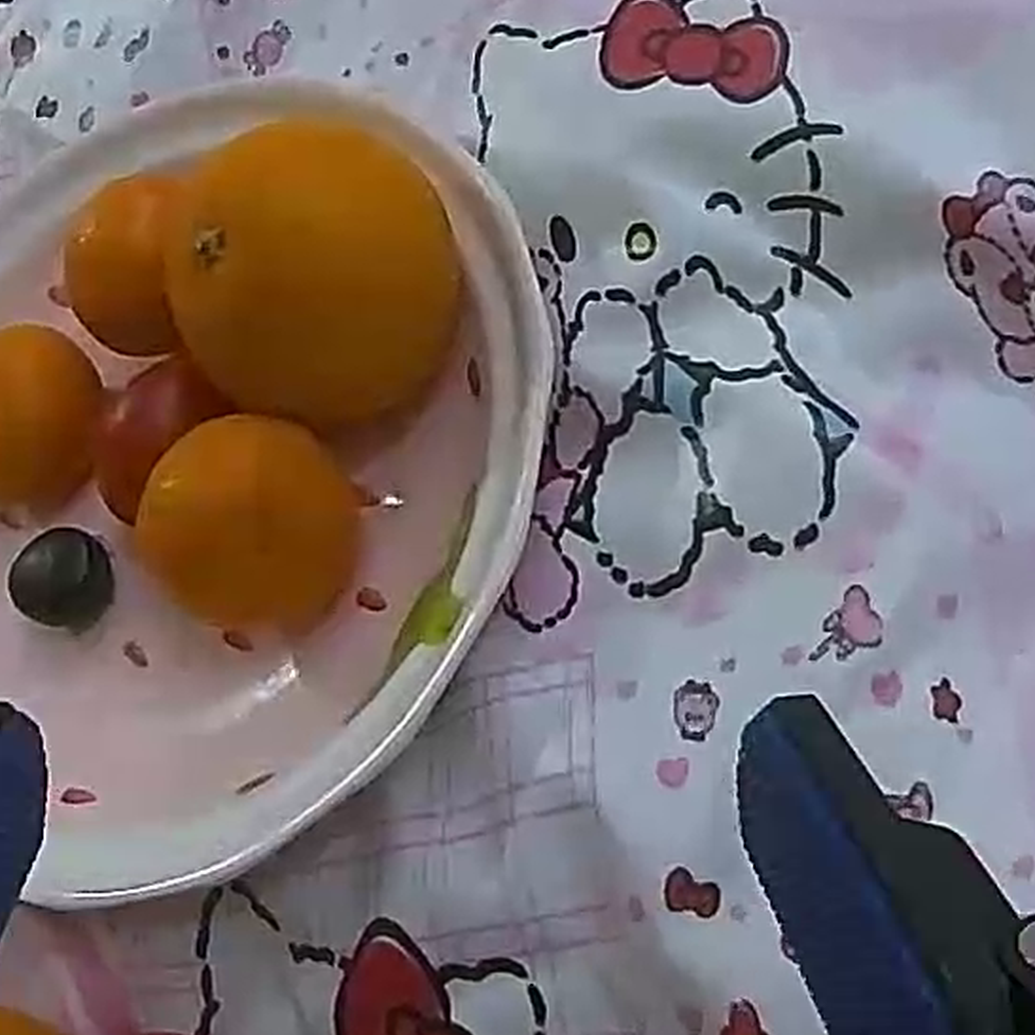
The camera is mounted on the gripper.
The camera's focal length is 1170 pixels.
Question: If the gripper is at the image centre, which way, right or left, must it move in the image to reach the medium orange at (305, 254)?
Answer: left

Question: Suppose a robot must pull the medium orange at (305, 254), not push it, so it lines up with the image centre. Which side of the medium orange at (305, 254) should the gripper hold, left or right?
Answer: right

